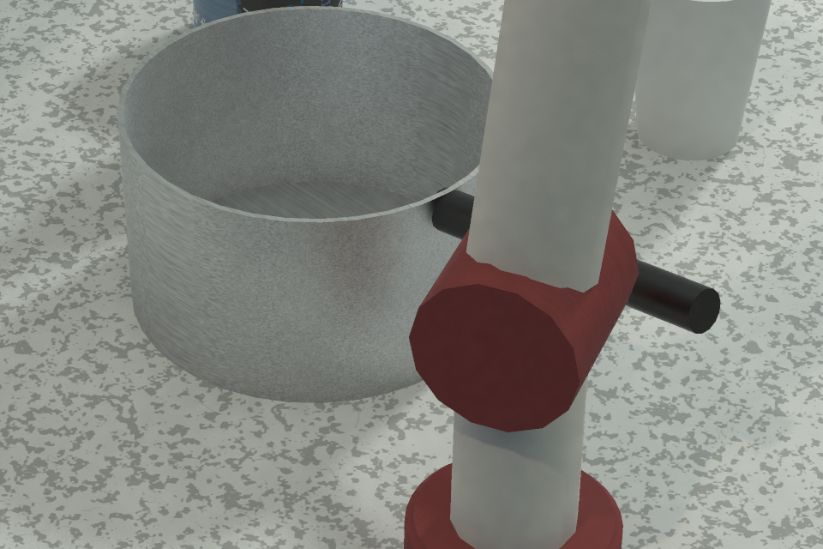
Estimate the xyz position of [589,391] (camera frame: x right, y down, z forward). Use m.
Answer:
(0.091, 0.060, 1.485)

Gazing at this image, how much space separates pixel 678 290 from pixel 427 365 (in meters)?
0.131

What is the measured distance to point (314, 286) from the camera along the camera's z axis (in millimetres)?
1427

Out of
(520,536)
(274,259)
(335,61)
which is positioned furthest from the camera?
(335,61)

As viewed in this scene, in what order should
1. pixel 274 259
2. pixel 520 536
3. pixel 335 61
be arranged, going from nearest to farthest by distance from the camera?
pixel 520 536 < pixel 274 259 < pixel 335 61

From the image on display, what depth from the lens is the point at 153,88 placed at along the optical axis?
1.528 metres

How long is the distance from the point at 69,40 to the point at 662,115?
0.366m

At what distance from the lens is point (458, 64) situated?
1538 millimetres

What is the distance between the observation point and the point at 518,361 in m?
1.244

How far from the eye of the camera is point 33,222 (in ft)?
5.230

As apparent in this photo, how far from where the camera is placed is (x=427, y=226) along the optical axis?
4.683ft

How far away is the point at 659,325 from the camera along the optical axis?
1.531m

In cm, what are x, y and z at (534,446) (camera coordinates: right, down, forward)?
(5.5, 7.7, 129.1)

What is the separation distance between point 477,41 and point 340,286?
0.363 metres

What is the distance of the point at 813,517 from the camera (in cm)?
141.1

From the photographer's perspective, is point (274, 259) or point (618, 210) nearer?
point (274, 259)

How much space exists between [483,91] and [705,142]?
0.592 feet

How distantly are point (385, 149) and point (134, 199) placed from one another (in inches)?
7.45

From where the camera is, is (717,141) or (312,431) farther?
(717,141)

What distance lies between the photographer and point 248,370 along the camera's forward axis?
1.467m

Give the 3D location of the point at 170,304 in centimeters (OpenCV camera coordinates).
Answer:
(-12.3, 1.5, 147.3)

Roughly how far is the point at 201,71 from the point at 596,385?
27.4cm
